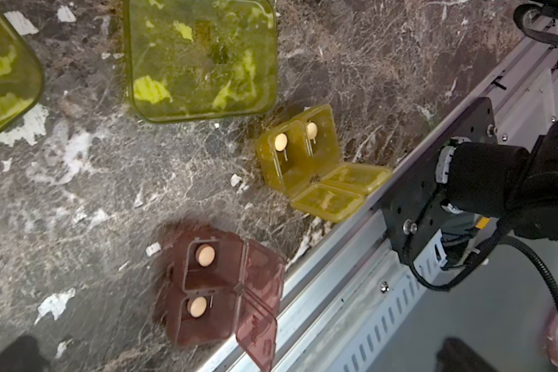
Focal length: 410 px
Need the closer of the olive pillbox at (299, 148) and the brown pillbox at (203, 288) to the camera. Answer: The brown pillbox.
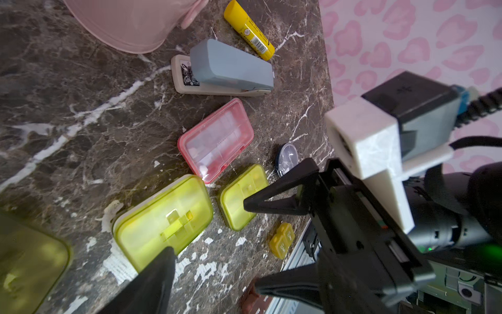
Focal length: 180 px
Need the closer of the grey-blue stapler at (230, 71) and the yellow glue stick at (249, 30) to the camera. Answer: The grey-blue stapler.
